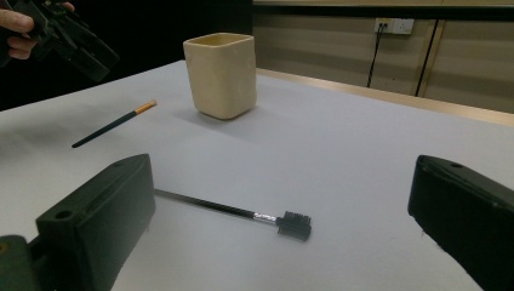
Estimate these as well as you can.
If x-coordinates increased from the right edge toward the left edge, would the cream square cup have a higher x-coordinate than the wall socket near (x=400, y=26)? yes
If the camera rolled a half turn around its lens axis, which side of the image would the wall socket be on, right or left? left
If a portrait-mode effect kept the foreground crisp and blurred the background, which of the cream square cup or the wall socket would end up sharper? the cream square cup
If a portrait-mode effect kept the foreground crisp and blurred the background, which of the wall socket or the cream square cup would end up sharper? the cream square cup
